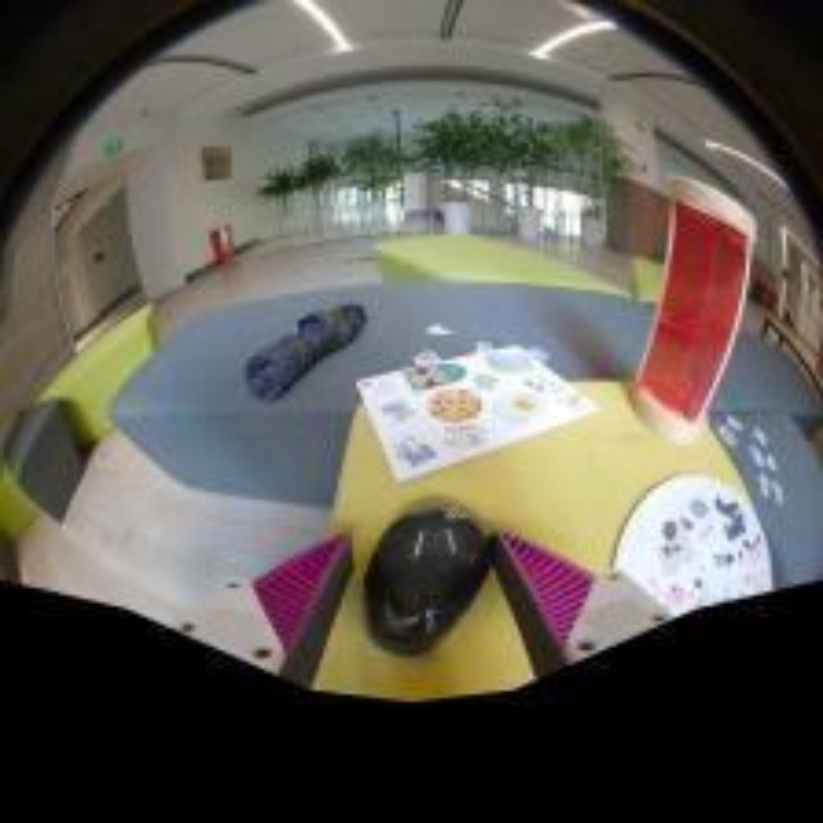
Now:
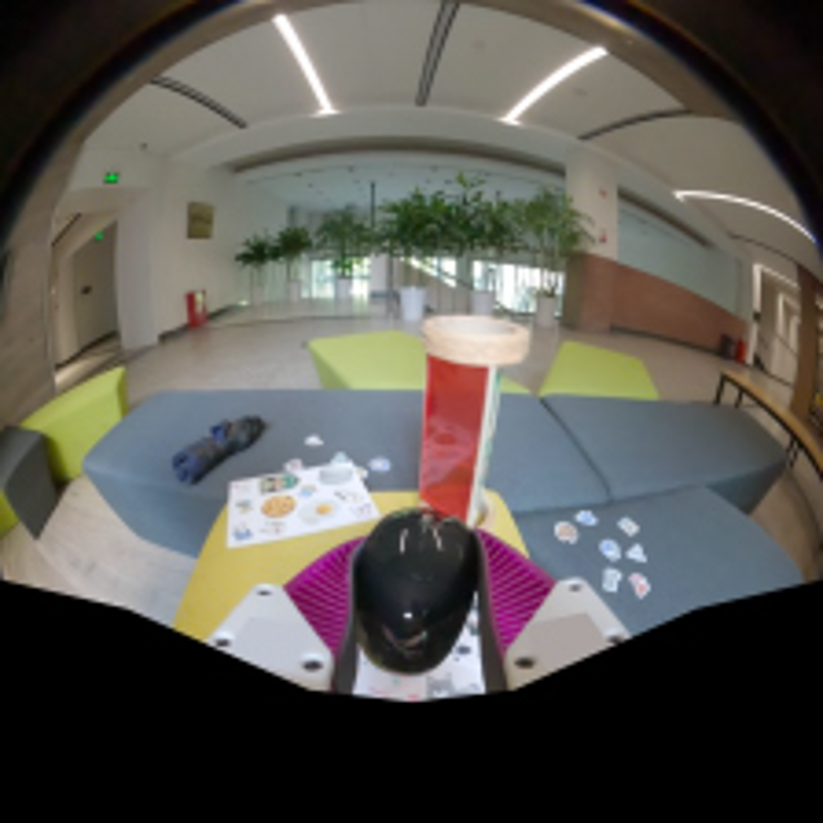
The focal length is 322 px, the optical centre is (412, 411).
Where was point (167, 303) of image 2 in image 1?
[190, 244]
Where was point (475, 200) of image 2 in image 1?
[514, 120]
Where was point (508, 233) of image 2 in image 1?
[551, 153]
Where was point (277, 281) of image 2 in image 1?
[305, 209]
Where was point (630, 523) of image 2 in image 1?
[760, 434]
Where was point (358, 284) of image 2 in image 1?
[391, 206]
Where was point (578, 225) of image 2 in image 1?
[621, 152]
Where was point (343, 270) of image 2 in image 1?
[374, 192]
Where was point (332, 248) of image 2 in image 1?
[362, 171]
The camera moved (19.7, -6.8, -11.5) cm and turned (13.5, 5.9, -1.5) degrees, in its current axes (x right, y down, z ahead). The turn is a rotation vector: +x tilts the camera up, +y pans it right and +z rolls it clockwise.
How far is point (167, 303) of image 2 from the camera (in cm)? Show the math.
In image 1: (190, 244)
Lens distortion: too large to triangulate
Depth by eye ~ 348.8 cm
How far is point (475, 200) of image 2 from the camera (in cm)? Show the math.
In image 1: (514, 120)
Lens distortion: too large to triangulate
Depth by eye ~ 334.5 cm
